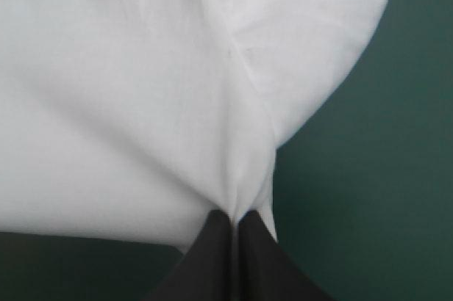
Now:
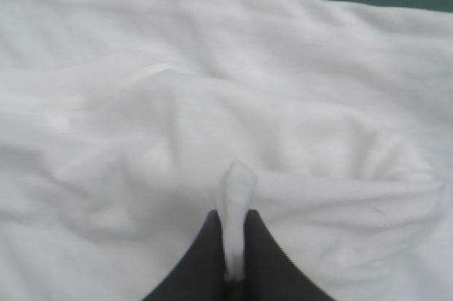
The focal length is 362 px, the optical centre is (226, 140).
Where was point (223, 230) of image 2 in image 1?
on the gripper
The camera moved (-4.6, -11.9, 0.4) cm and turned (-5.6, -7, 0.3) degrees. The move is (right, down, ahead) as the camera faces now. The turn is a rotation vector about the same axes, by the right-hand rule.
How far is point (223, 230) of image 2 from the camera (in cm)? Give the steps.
Match in image 1: it moves with the camera, so can't triangulate
Estimated depth: about 10.1 cm
